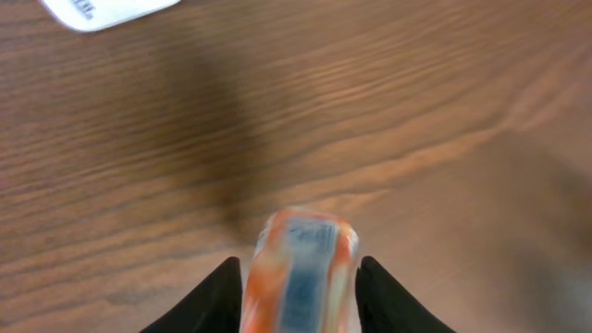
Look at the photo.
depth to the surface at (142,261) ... 7.8 inches
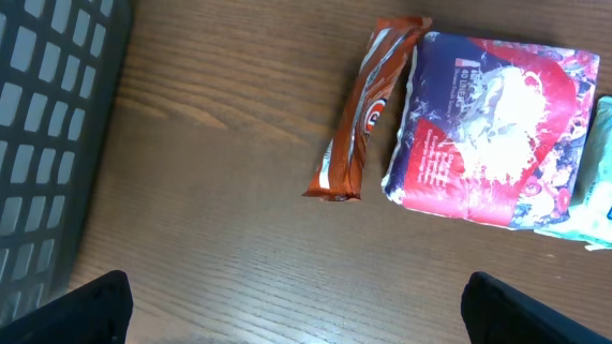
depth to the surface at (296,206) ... 12.4 inches
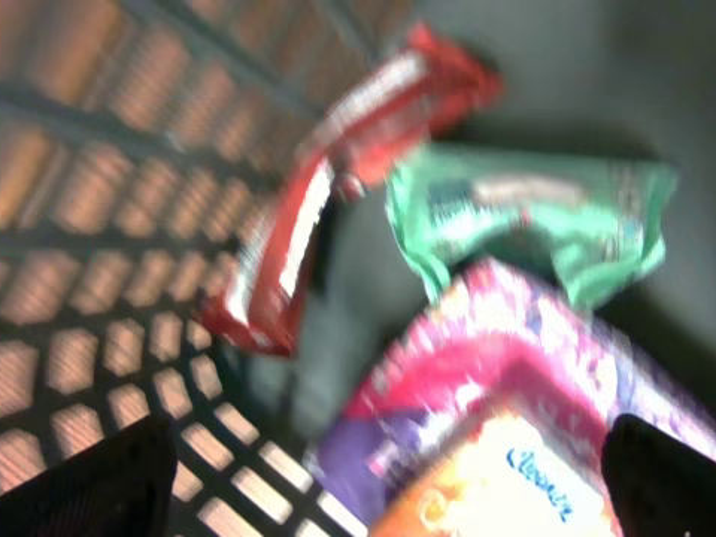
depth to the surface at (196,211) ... 7.2 inches
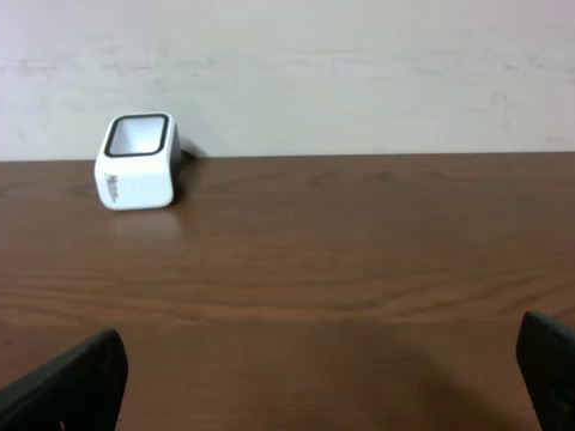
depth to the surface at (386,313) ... 12.8 inches
